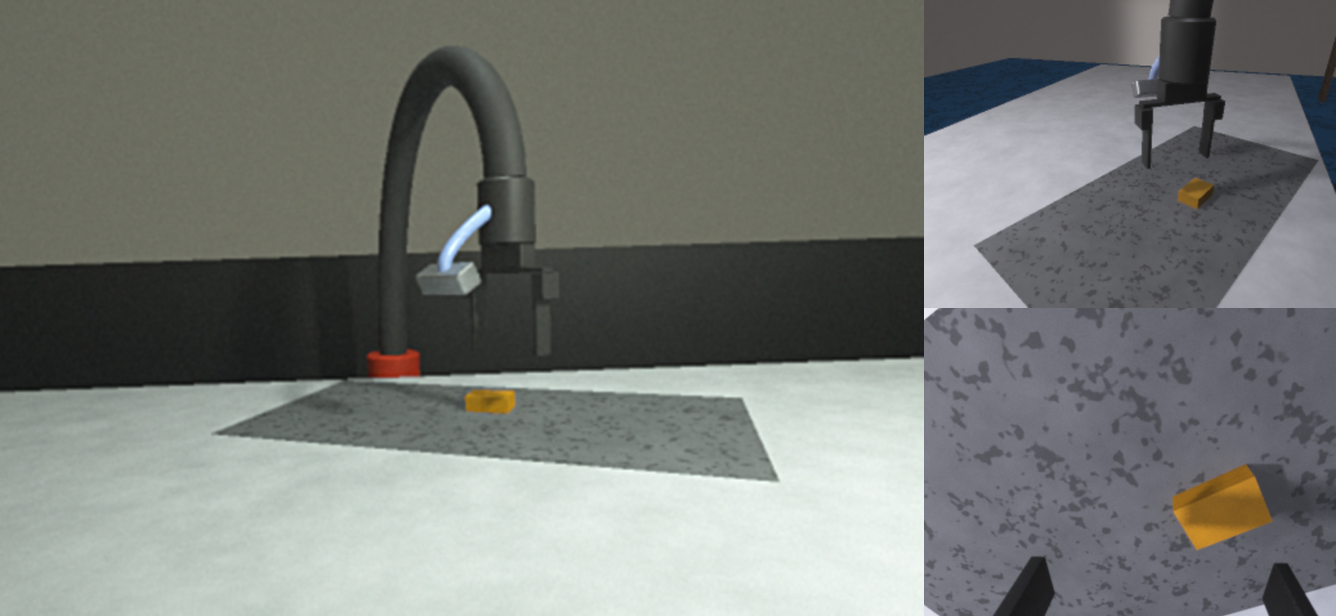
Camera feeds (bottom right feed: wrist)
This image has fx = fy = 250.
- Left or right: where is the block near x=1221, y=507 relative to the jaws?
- right
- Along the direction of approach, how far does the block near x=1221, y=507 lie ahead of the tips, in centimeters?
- 5.5 cm
